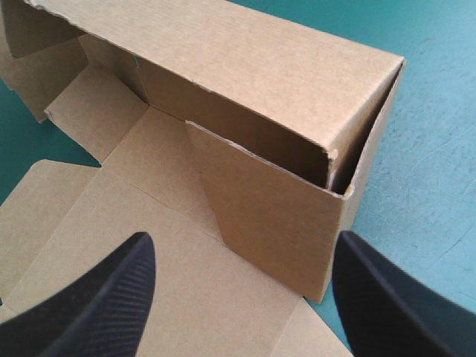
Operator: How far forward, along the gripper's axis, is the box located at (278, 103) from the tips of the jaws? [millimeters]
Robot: 78mm
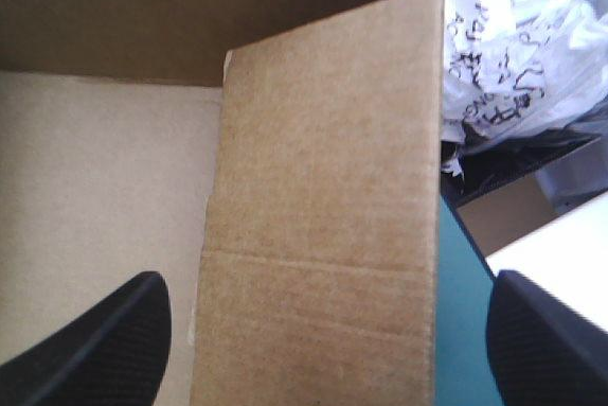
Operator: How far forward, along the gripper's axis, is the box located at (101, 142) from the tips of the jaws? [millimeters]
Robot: 153mm
